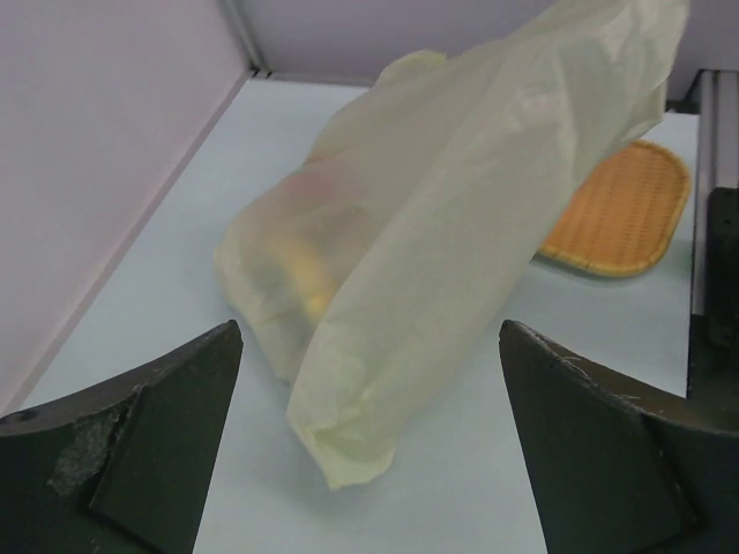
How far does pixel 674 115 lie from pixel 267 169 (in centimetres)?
56.6

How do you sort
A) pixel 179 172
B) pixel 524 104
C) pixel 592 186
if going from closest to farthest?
pixel 524 104 < pixel 592 186 < pixel 179 172

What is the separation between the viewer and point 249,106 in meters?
0.762

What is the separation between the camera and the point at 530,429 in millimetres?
122

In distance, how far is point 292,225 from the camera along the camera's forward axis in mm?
497

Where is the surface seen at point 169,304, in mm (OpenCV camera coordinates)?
(-265, 31, 584)

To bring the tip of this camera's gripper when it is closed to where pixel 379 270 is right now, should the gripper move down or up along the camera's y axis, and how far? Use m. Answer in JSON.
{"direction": "up", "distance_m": 0.024}

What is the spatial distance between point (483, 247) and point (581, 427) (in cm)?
18.7

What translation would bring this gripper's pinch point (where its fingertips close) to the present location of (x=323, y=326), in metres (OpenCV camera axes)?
(-0.034, 0.015, 0.175)

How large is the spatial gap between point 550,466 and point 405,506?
13.70 inches

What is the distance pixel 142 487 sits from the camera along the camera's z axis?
8.8 cm

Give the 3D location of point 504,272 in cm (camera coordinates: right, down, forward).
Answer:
(8.1, -0.5, 27.9)

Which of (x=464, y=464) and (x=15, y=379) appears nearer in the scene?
(x=464, y=464)

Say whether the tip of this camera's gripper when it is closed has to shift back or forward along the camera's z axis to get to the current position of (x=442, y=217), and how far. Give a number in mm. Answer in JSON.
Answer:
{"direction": "forward", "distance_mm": 114}

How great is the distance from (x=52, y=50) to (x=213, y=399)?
24.00 inches

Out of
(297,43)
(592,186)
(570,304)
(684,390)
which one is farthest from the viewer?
(297,43)

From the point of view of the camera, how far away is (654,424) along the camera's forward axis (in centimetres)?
7.2

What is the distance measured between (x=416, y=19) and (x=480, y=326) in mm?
572

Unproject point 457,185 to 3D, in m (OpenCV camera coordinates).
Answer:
(0.047, -0.053, 0.252)

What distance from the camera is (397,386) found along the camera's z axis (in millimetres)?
337

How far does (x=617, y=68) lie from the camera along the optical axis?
214mm

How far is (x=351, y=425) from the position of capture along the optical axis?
0.357m

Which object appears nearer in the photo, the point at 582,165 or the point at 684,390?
the point at 582,165

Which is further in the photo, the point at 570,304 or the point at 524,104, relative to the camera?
the point at 570,304

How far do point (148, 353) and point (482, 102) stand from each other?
0.494 metres

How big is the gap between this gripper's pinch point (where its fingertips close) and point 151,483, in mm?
76

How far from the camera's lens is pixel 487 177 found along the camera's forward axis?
247 millimetres
